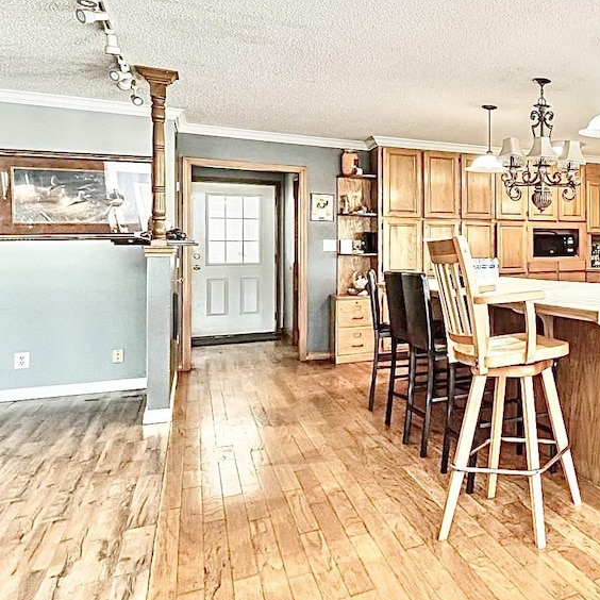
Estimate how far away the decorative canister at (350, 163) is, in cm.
560.9
